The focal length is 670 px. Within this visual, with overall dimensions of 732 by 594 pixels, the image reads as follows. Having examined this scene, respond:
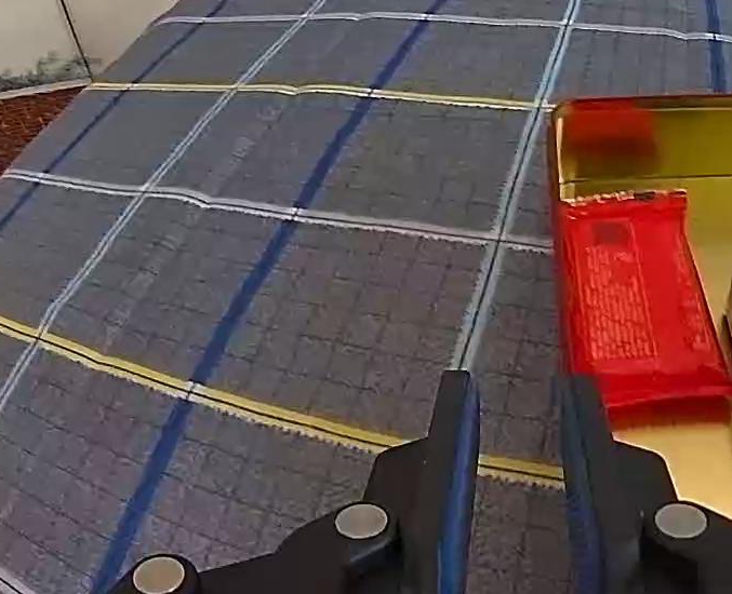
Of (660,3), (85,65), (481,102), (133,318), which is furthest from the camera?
(85,65)

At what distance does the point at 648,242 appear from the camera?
25.5 cm

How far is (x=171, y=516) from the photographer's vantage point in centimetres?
23.4

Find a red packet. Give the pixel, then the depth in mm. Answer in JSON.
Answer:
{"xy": [637, 306], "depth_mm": 236}

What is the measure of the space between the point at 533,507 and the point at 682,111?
0.187m

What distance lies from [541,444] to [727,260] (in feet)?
0.397

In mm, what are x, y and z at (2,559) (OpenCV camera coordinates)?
(-155, 109, 231)

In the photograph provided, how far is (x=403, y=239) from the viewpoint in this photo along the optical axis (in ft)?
1.007

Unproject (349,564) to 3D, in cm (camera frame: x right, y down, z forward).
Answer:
(-0.3, 3.1, 7.3)

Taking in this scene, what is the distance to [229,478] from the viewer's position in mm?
242

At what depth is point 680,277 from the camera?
0.240m

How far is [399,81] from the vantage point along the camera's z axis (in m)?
0.403

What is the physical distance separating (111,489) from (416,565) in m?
0.208

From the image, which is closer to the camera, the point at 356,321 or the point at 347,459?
the point at 347,459

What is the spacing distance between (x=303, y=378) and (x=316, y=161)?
142mm

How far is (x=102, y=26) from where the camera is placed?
3.561 ft

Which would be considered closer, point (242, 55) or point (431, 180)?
point (431, 180)

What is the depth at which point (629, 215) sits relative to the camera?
0.269 m
